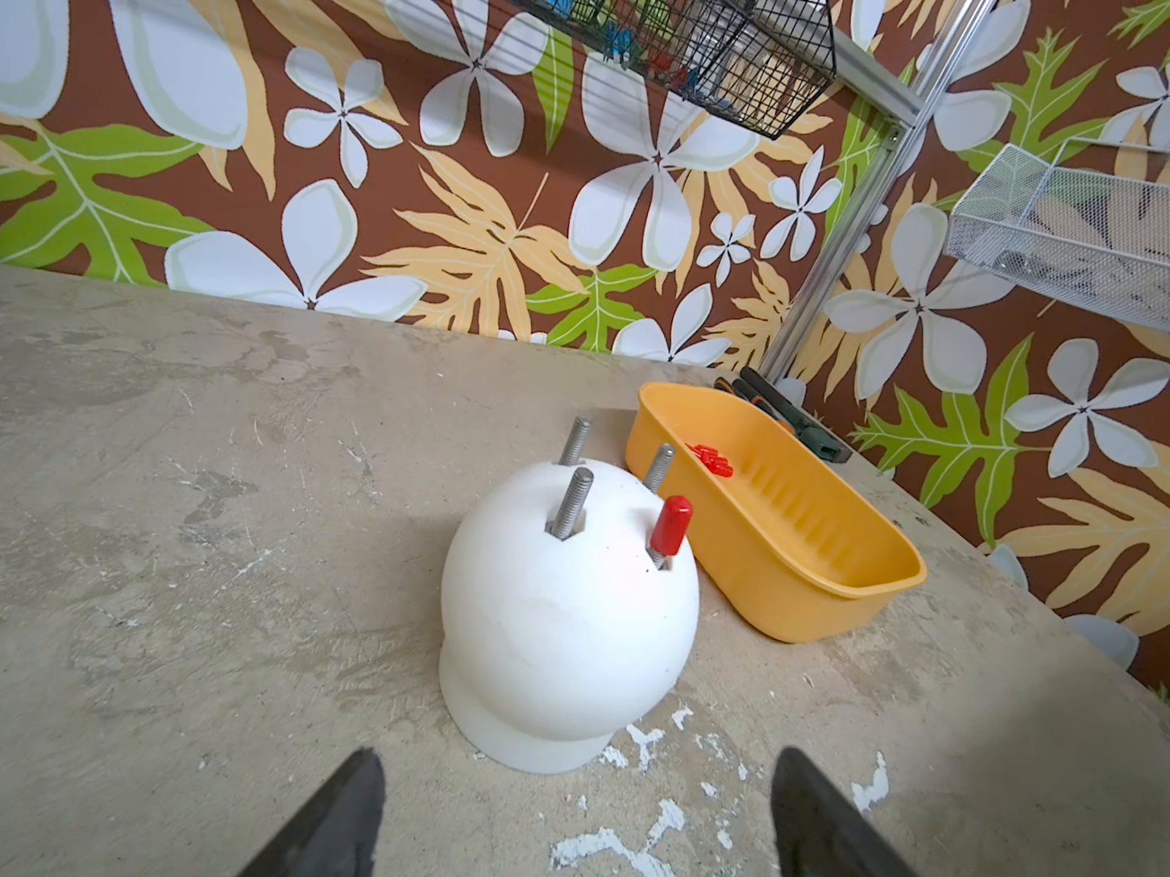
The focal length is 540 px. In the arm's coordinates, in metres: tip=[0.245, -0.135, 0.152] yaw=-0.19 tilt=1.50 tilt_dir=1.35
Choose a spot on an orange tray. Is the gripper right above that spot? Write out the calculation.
Orange tray: pixel (774, 568)
Going straight down, the gripper lands: below the image
Gap right in the image ≈ 0.164 m
Gap up in the image ≈ 0.214 m
Image right, in the arm's axes = (cos(yaw), sin(yaw)) = (cos(-0.19), sin(-0.19)) = (0.982, -0.189)
Image up, in the arm's axes = (-sin(yaw), cos(yaw)) = (0.189, 0.982)
Move = gap right * image right + gap up * image up = 0.164 * (0.982, -0.189) + 0.214 * (0.189, 0.982) = (0.201, 0.179) m
Target = tip + move = (0.245, -0.135) + (0.201, 0.179) = (0.446, 0.044) m
Distance to move = sqrt(0.201^2 + 0.179^2) = 0.269 m
Lined up (within 0.02 m)? 0.269 >= 0.02, so no
